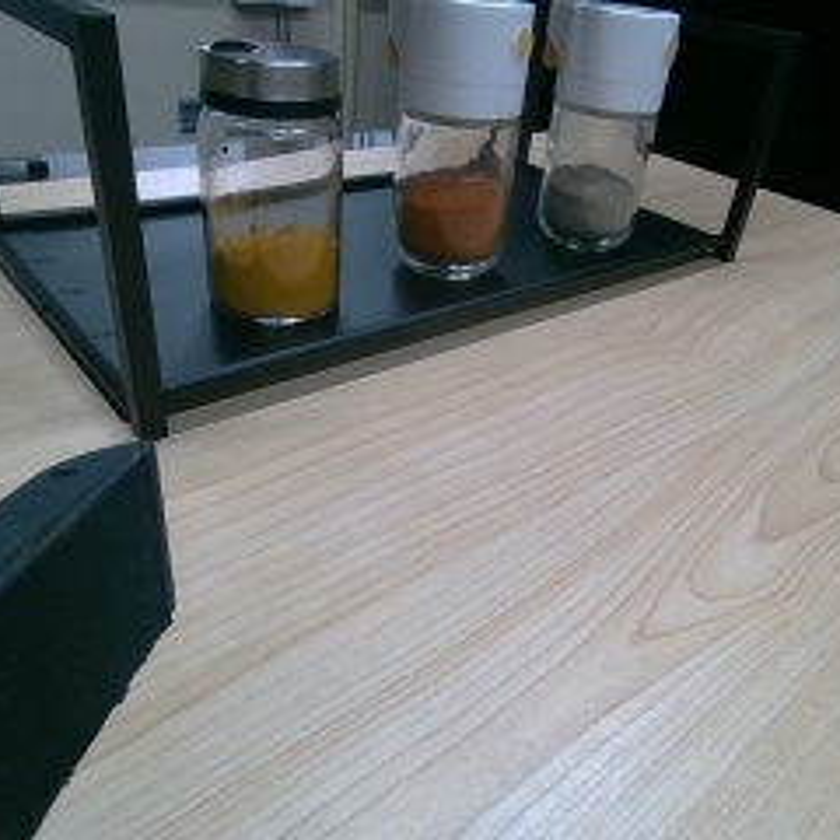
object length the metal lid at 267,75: 58 millimetres
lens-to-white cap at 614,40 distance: 431 millimetres
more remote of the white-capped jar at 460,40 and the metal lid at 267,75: The white-capped jar
